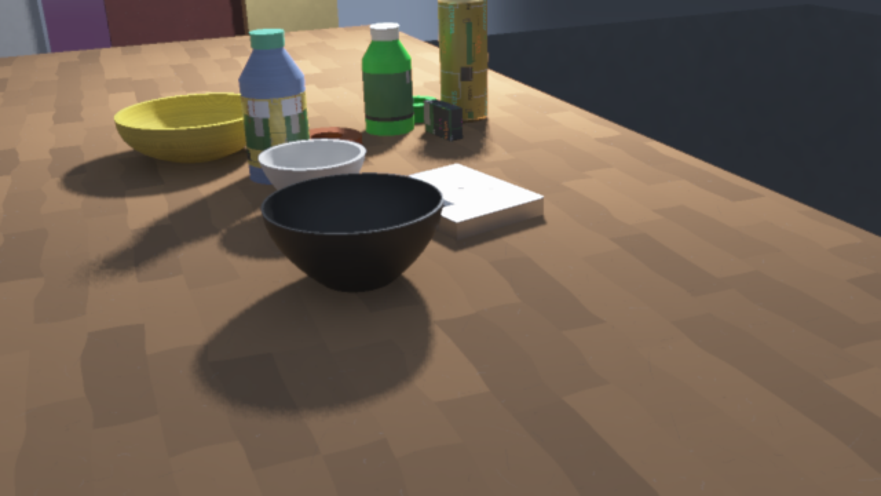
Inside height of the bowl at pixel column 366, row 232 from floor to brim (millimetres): 47 mm
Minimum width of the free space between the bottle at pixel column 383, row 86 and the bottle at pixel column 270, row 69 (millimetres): 122 mm
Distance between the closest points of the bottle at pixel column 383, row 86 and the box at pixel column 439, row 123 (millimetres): 13 mm
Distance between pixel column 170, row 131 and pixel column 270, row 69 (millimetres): 121 mm
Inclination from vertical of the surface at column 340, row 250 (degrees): 16 degrees
